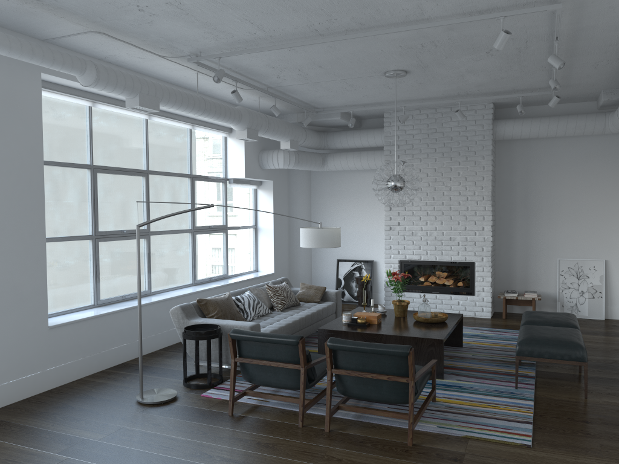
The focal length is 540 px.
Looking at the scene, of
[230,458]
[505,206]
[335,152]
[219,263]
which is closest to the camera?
[230,458]

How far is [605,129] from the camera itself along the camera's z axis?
24.6 ft

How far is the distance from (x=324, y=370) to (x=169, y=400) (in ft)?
4.48

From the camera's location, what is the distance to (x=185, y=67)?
5.85m

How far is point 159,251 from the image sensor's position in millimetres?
23593

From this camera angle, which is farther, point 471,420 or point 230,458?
point 471,420

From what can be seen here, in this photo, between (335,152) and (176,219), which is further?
(176,219)

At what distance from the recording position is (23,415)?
436cm

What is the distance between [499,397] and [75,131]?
783 inches

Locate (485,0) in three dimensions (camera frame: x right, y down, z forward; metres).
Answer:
(1.33, -1.75, 4.06)

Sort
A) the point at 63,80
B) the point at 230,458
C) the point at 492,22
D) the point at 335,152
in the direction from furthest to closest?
the point at 335,152 → the point at 63,80 → the point at 492,22 → the point at 230,458

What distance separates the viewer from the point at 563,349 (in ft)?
15.4

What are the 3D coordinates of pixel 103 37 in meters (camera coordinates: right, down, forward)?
(-1.85, -1.75, 4.82)

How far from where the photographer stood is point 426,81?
6.62 m

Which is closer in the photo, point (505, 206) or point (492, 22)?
point (492, 22)

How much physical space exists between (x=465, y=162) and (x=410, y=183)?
2.51 m

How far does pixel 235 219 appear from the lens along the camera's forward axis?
41996 mm

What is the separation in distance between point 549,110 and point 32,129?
7061mm

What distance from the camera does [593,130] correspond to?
24.8 feet

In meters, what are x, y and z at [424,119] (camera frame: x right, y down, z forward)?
(1.79, -1.75, 8.33)

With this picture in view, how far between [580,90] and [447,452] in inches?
220

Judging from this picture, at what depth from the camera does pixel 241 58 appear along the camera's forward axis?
18.1 feet

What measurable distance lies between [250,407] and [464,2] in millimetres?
3658
